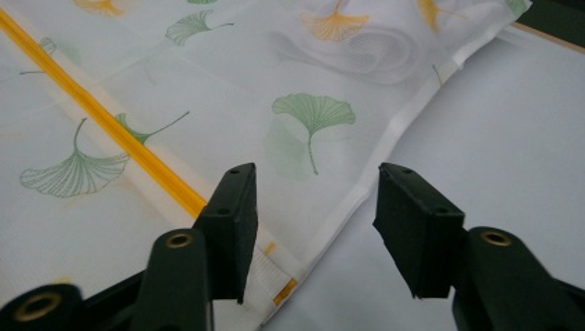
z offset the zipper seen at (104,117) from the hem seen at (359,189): 0.030 m
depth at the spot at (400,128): 0.178 m
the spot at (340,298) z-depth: 0.149 m
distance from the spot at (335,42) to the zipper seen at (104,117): 0.183 m
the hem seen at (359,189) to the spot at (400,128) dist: 0.044 m
